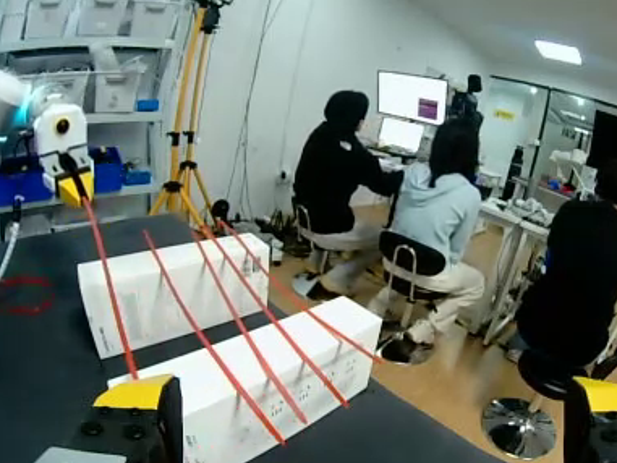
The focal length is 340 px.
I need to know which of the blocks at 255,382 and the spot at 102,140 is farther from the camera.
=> The spot at 102,140, it's more distant.
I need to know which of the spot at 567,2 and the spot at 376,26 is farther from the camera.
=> The spot at 376,26, it's more distant.
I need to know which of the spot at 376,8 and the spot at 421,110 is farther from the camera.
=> The spot at 376,8, it's more distant.
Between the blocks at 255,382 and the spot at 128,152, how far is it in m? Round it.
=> Around 2.3 m, point to point.
